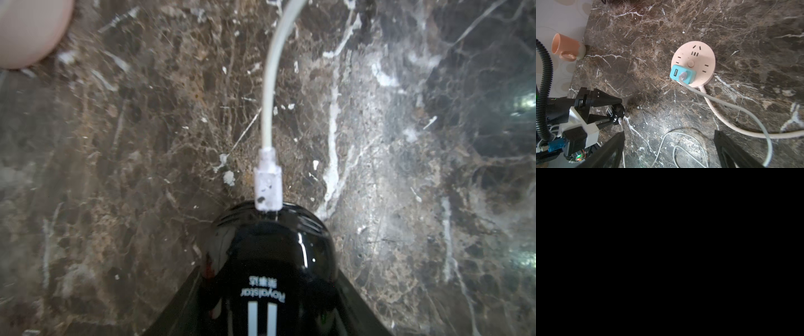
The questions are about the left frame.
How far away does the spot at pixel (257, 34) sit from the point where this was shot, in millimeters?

Around 126 millimeters.

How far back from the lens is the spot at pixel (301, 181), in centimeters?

Around 12.2 centimeters.

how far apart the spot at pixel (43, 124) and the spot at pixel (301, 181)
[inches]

Around 7.7 inches.

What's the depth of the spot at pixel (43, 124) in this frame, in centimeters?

Around 14.1 centimeters.

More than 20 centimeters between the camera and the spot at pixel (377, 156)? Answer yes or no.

No.

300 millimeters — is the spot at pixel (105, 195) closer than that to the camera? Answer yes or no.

Yes.

